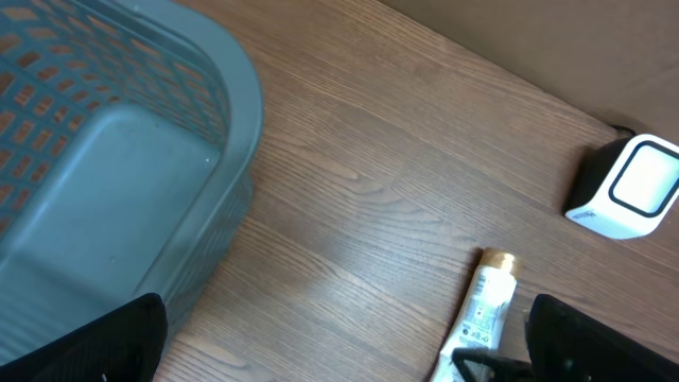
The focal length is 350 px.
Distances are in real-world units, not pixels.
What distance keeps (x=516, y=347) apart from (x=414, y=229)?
0.207 m

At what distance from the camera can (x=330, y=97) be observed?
0.491 metres

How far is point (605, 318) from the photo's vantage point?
1.546 feet

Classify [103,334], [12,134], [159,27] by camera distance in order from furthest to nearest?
[12,134] → [159,27] → [103,334]

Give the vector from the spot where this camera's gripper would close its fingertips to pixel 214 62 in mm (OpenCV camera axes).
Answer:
(-73, -110, 104)

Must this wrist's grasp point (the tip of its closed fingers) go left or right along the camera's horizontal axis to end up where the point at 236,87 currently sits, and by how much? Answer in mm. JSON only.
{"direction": "left", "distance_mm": 60}

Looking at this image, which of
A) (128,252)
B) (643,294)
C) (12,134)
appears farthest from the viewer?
(643,294)

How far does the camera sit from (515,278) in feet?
1.451

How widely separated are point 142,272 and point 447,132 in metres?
0.445

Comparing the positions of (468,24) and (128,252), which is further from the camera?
(468,24)

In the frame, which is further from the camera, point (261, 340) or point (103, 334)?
point (261, 340)

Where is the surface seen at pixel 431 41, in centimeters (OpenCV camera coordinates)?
(13.5, -22.6, 51.5)

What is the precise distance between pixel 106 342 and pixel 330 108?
0.444 metres

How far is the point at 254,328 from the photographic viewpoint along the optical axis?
0.437m

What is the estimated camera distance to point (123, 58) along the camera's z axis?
0.294 metres

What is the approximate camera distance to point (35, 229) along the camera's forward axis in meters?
0.423

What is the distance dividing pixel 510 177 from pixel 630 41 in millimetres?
203

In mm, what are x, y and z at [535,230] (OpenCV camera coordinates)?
(273, 54, 483)

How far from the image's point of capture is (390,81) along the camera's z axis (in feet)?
1.644

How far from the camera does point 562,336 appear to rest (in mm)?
75

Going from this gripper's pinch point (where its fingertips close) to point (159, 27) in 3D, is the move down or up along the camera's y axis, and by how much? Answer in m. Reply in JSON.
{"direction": "up", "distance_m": 0.134}

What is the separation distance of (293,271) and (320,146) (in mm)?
172

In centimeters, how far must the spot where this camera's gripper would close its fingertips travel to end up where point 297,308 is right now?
37.2

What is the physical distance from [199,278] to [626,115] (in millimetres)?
601

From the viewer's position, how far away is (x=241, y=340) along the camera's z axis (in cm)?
43.3

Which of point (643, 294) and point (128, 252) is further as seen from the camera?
point (643, 294)

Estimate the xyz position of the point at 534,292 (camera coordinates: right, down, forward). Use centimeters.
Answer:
(26.5, 13.7, 47.0)
